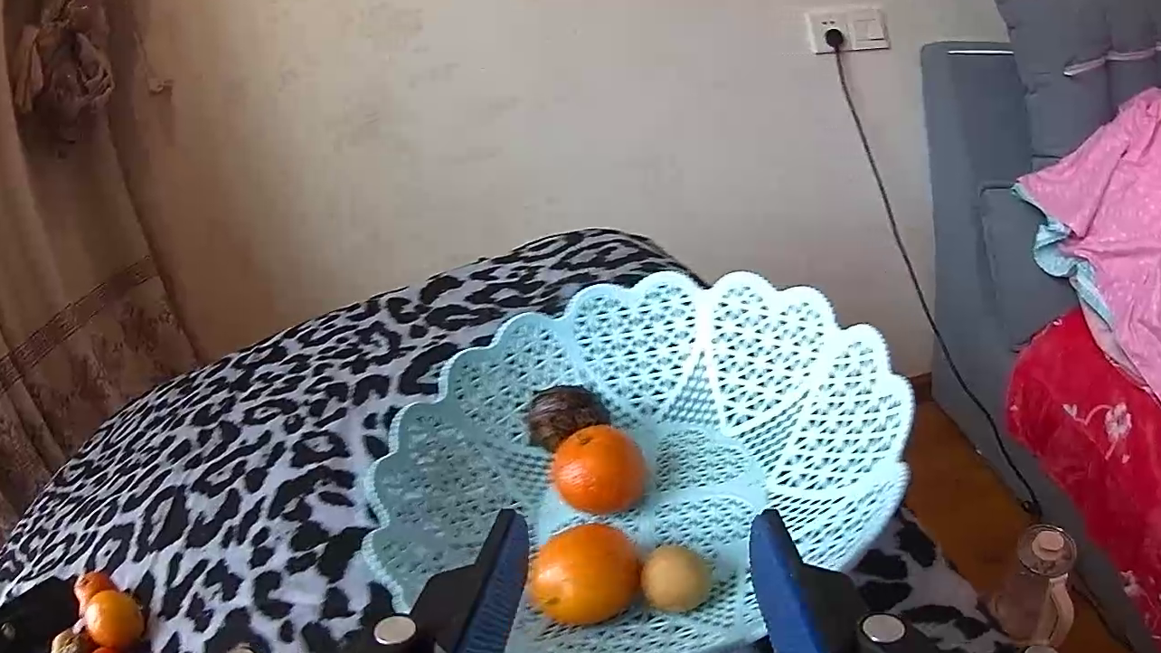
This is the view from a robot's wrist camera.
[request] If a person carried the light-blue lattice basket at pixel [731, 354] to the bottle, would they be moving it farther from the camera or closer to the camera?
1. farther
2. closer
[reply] 1
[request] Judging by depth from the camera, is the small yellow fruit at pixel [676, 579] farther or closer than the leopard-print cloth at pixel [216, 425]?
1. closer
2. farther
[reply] 1
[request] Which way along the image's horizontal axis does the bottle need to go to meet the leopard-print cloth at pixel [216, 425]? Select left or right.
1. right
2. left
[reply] 2
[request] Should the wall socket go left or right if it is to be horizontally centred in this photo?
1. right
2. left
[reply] 2
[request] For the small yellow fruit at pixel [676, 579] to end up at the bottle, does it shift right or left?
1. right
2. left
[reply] 1
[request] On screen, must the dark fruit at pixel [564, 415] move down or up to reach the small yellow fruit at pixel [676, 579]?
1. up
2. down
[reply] 2
